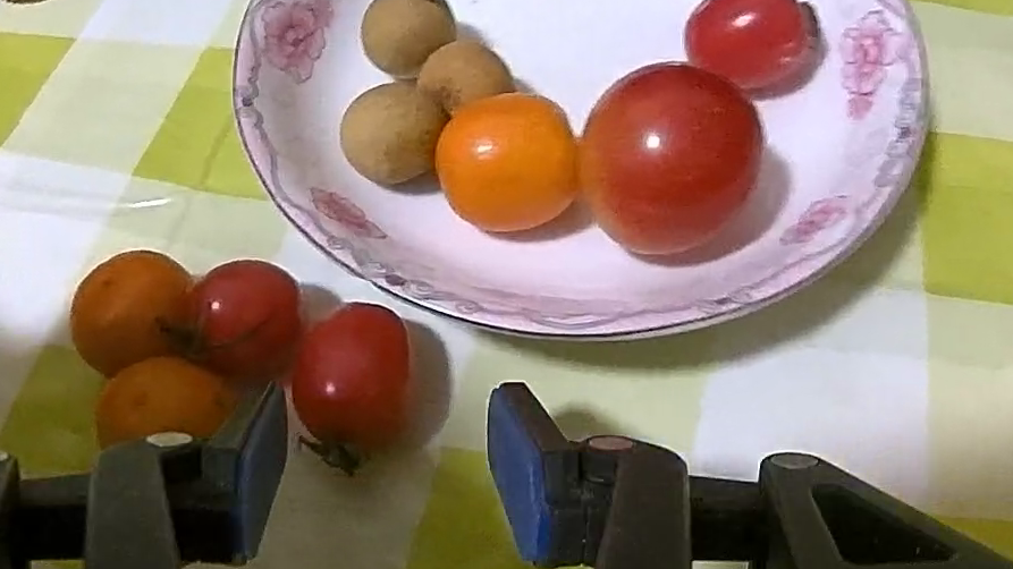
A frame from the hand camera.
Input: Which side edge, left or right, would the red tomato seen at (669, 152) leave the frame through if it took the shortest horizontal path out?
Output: right
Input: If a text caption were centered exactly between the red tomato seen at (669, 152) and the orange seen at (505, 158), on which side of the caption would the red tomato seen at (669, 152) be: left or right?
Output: right
